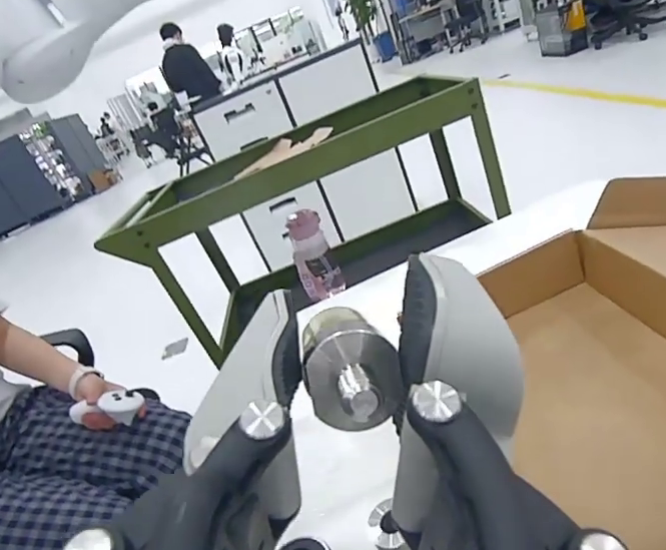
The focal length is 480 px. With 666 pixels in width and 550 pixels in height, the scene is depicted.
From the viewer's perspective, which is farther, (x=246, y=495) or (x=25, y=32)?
(x=25, y=32)

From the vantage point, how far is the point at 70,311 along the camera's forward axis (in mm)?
3165

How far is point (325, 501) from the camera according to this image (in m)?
0.403

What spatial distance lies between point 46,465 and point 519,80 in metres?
4.280

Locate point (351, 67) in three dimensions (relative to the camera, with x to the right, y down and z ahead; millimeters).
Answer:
(46, -756, 1771)

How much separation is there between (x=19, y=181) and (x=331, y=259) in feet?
18.460

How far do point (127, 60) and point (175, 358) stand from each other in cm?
511.1

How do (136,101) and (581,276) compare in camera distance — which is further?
(136,101)

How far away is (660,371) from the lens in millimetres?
371

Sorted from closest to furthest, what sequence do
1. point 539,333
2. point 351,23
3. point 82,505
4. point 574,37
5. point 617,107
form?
point 539,333 → point 82,505 → point 617,107 → point 574,37 → point 351,23

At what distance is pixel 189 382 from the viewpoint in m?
1.934

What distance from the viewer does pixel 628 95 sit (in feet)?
8.980

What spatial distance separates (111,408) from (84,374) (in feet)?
0.365

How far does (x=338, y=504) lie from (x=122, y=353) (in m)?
2.263

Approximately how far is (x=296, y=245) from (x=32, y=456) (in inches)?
24.11

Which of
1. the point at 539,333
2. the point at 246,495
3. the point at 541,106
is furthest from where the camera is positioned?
the point at 541,106

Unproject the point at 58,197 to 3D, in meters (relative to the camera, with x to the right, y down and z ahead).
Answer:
(-3.138, -0.867, 5.559)

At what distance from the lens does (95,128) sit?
601.5 centimetres

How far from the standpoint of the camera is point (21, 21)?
53.6 centimetres

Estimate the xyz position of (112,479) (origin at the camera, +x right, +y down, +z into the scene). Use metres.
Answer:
(-0.351, 0.319, 0.749)

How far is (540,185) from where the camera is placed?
2.193m

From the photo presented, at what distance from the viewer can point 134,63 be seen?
5.943 m
